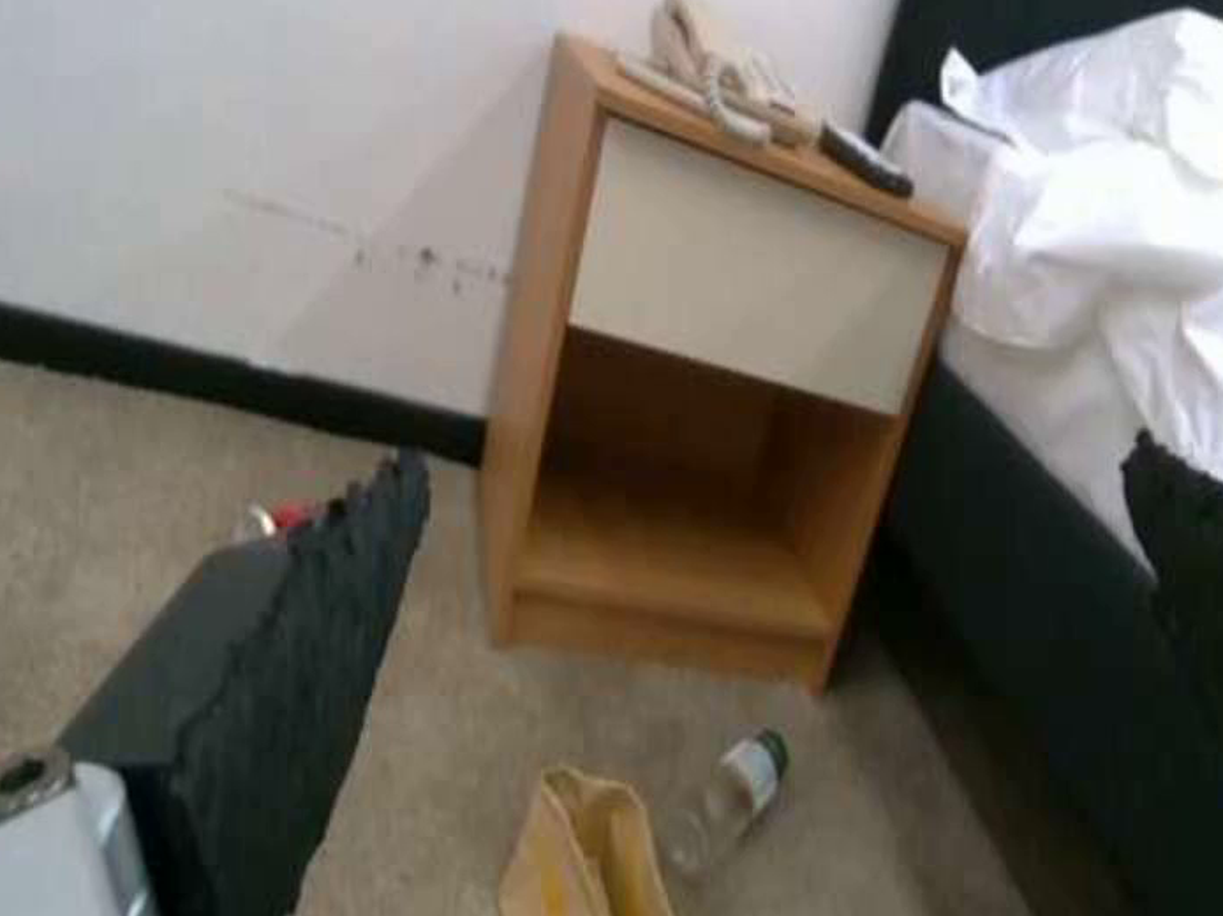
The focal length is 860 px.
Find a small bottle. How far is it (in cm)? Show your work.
Position in the image: (712, 821)
Edges: (671, 865), (782, 740)
Apparent size = sqrt((782 - 671)**2 + (865 - 740)**2) = 167 px
True size ~ 15.8 cm
Depth = focal length * true size / apparent size = 860 * 15.8 / 167 = 81.4 cm
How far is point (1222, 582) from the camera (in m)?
0.101
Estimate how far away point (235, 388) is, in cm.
105.1
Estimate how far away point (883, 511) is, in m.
1.000
